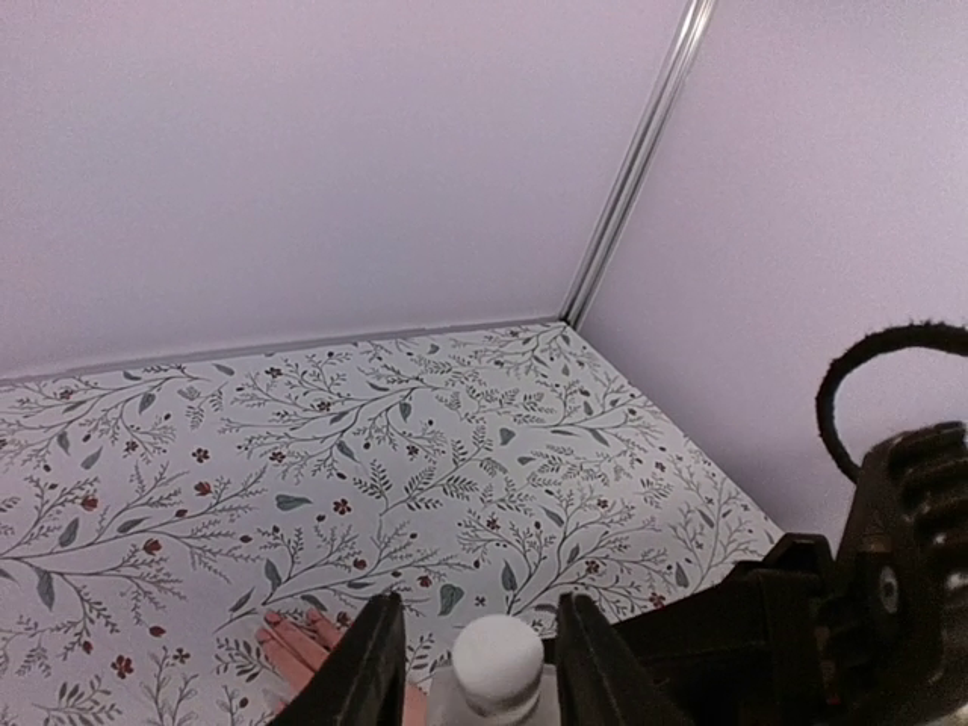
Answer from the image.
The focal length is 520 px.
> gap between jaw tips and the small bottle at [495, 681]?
Approximately 2.0 centimetres.
